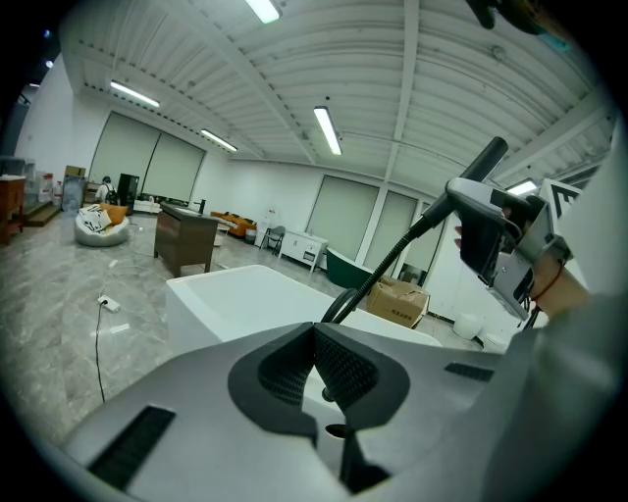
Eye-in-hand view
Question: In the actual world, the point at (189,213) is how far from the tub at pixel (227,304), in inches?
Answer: 50.6

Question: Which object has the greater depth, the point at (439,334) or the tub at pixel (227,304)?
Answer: point at (439,334)

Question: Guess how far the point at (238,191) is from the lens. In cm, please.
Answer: 482.9

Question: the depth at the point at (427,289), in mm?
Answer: 3077

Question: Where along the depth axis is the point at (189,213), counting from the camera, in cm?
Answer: 137.5

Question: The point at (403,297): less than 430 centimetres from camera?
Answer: Yes.

